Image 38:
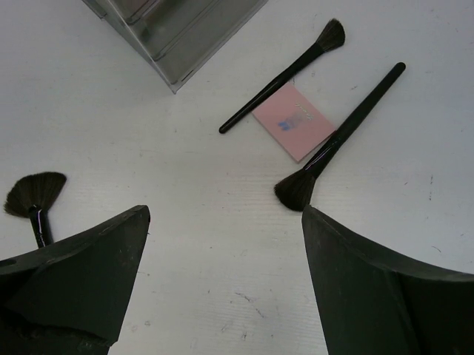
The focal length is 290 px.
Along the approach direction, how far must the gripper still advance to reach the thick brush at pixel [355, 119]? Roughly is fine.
6 in
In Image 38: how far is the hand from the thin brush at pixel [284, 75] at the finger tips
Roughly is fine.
9 in
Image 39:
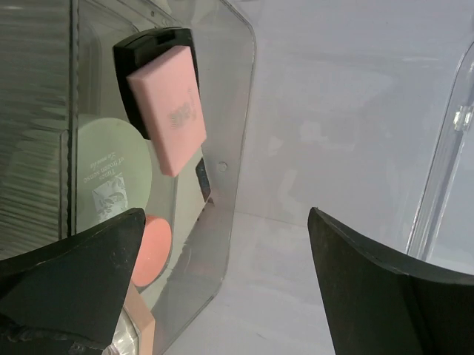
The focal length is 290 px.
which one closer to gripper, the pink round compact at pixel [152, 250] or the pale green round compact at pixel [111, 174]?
the pale green round compact
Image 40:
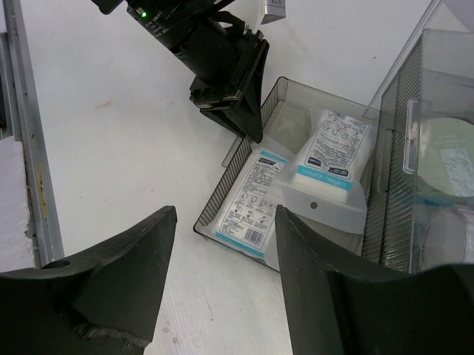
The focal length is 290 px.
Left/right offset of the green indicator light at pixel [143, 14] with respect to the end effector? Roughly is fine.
left by 3 in
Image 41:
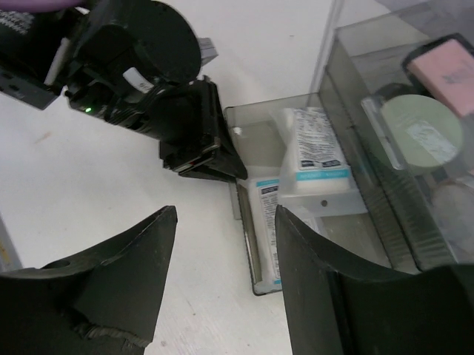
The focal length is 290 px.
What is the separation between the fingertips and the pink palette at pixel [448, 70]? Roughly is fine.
11 in
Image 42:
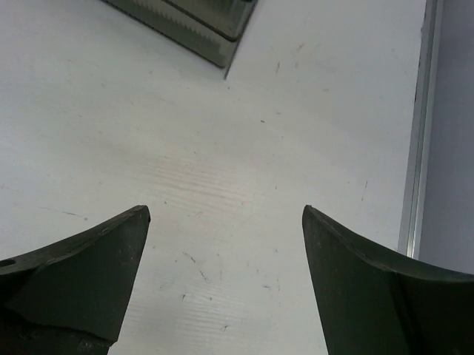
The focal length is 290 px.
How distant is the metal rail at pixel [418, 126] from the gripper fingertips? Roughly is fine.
13 in
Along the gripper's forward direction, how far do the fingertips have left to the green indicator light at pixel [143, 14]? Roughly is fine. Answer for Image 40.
8 in
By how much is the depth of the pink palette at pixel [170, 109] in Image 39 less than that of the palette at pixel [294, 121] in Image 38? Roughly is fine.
4 in
